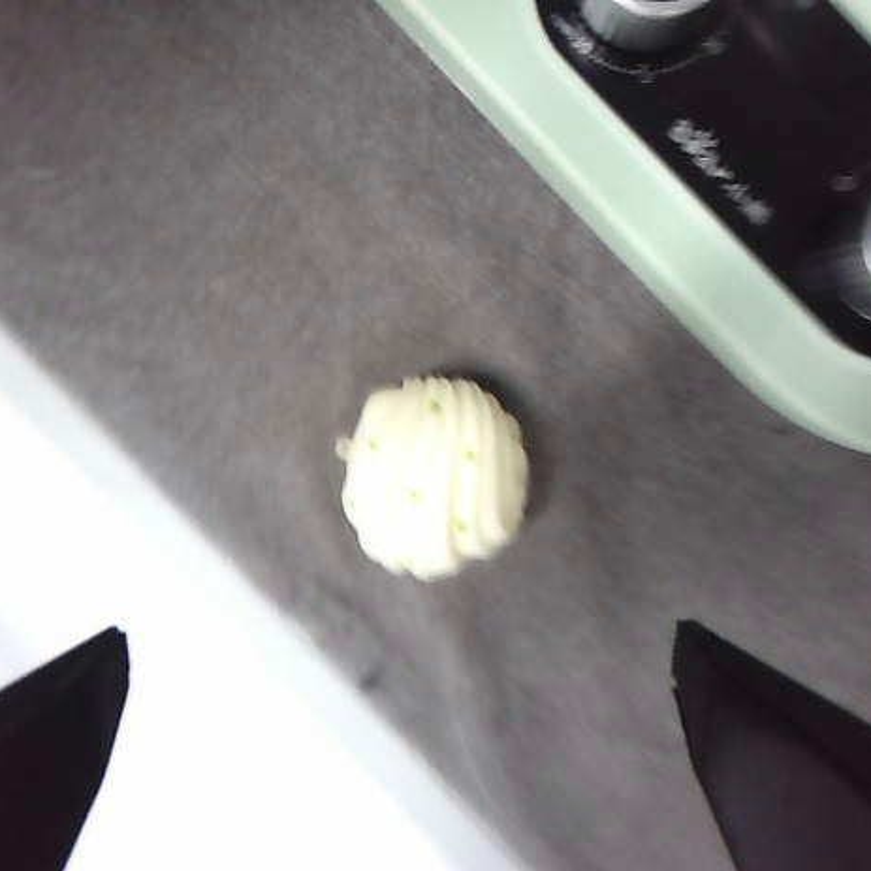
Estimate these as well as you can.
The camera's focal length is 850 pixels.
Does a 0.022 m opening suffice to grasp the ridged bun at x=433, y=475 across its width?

Nope.

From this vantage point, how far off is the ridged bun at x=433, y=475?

23.5 cm, roughly.

